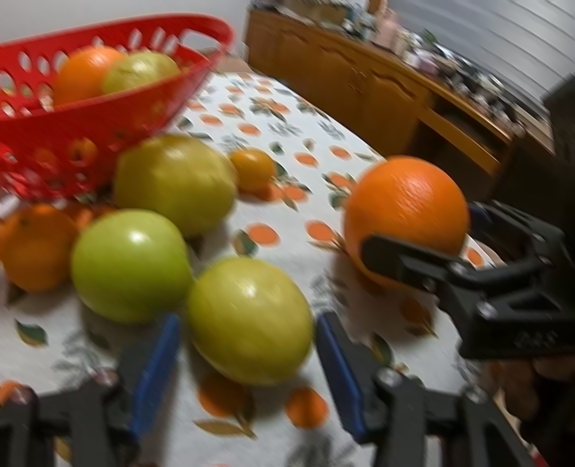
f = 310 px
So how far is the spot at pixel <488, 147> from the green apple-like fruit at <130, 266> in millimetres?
1345
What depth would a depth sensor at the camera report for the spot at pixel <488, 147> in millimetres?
1038
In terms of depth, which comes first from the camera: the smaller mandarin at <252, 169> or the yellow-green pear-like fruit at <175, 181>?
yellow-green pear-like fruit
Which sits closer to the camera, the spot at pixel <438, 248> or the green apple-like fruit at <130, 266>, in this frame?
green apple-like fruit at <130, 266>
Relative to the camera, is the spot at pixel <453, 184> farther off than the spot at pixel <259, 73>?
no
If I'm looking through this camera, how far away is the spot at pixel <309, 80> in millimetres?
1662
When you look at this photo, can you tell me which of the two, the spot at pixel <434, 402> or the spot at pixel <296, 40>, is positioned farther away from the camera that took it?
spot at pixel <296, 40>
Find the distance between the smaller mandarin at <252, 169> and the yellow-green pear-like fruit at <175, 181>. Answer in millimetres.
78
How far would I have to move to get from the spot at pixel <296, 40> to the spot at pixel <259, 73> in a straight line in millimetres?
425
